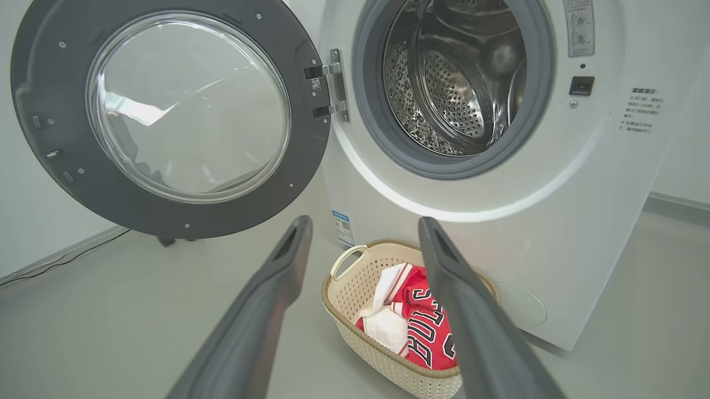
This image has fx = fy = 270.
Operator: How far back from the lens is the surface at (338, 32) (meters)? Use a full sentence.
Robot: The depth of the surface at (338, 32) is 0.477m.
Operator: What's the range from the camera to the surface at (414, 199) (meters)? Use a full sentence.
Robot: The range from the camera to the surface at (414, 199) is 0.567m.
Operator: which is nearer, the surface at (384, 302) or the surface at (451, 358)
Use a full sentence.
Robot: Of the surface at (384, 302) and the surface at (451, 358), the shallower in depth is the surface at (451, 358).
Operator: Of the surface at (536, 121) and the surface at (381, 182), which sits deeper in the scene? Use a full sentence.
Robot: In this photo, of the surface at (536, 121) and the surface at (381, 182), the more distant one is the surface at (381, 182).
Operator: What's the camera depth reading for the surface at (71, 166) (meters)? Use a full sentence.
Robot: The estimated depth of the surface at (71, 166) from the camera is 0.372m.
Operator: Compute the norm of the vector from the surface at (71, 166) to the surface at (384, 302). In meters, please. Use a full sentence.
Robot: The 3D distance between the surface at (71, 166) and the surface at (384, 302) comes to 0.558m.
Operator: I want to know how far the surface at (381, 182) is from the surface at (536, 121). In meters, please. Use a full sentence.
Robot: The actual distance between the surface at (381, 182) and the surface at (536, 121) is close to 0.312m.
